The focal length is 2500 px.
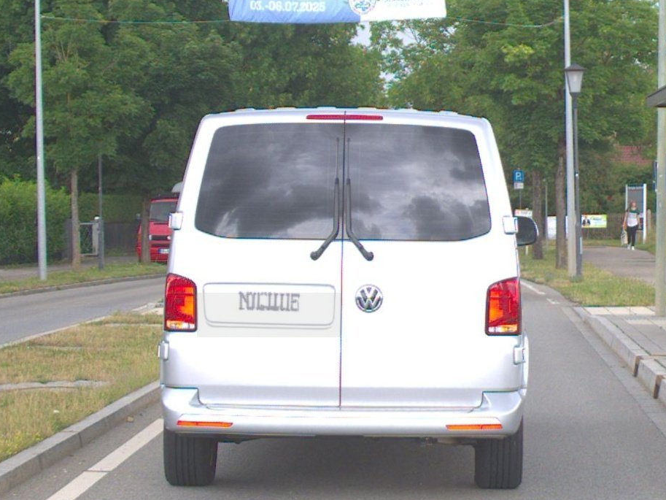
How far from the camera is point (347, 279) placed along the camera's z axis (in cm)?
1194

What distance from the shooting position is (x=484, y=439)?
38.8 ft

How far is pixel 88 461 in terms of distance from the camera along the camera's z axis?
568 inches

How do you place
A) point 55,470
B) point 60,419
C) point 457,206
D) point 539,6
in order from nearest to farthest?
point 457,206, point 55,470, point 60,419, point 539,6

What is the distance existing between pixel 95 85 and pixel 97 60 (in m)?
1.21

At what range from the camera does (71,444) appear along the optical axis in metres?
14.6

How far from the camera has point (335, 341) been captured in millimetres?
11886

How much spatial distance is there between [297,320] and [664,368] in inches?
391

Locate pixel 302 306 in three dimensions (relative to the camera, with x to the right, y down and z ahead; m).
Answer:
(-0.15, 0.27, 11.90)

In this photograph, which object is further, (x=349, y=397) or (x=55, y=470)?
(x=55, y=470)

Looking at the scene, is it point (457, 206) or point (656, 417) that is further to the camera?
point (656, 417)

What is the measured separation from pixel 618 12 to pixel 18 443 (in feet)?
139

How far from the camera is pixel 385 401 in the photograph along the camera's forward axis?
1189 centimetres

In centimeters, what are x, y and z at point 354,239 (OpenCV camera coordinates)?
(10, -5, 1192)

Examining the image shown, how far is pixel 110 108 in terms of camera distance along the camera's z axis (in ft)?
179

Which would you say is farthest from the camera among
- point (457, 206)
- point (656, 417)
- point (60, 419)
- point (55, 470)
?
point (656, 417)

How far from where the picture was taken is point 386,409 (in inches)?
468

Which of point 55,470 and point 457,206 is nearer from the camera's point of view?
point 457,206

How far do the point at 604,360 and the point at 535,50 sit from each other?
97.9 feet

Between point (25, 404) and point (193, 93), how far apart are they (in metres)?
42.8

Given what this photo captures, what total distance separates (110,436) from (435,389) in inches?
158

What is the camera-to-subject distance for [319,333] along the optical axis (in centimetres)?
1193

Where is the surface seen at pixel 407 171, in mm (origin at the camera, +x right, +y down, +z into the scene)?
(359, -375, 12039)
